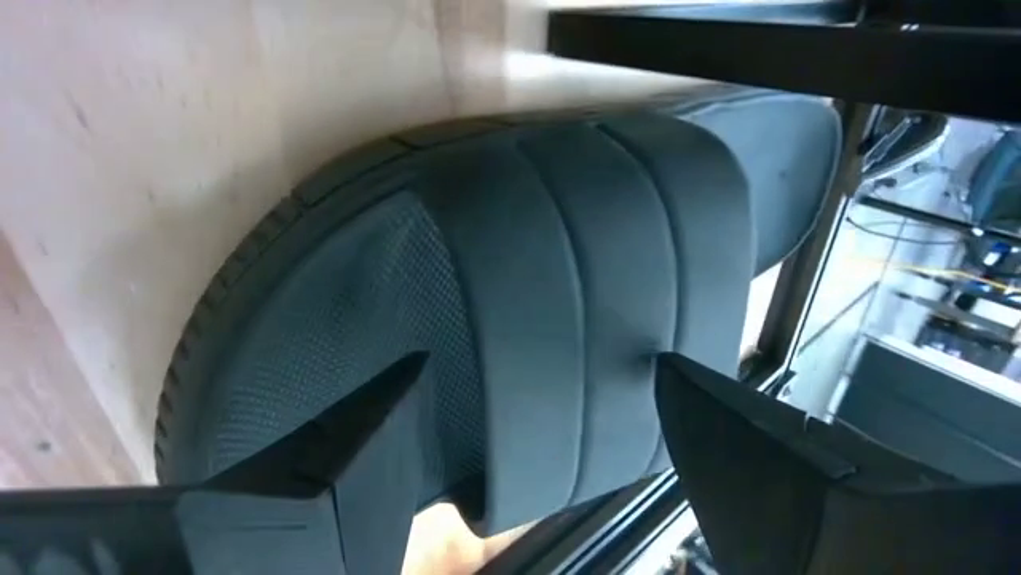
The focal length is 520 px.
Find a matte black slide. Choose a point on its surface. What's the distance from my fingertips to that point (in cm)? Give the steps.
Where the fingertips would meet: at (558, 373), depth ≈ 10.9 cm
Matte black slide: at (540, 246), depth ≈ 10.2 cm
Ahead = object depth - fingertip depth = 10.2 - 10.9 = -0.7 cm
Right of the fingertips ≈ -0.4 cm
Down from the fingertips ≈ -2.6 cm
Total distance = sqrt(ahead^2 + right^2 + down^2) = sqrt((-0.7)^2 + (-0.4)^2 + (-2.6)^2) = 2.7 cm
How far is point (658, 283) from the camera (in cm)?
11.3
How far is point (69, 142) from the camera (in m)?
0.08
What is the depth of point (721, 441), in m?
0.08
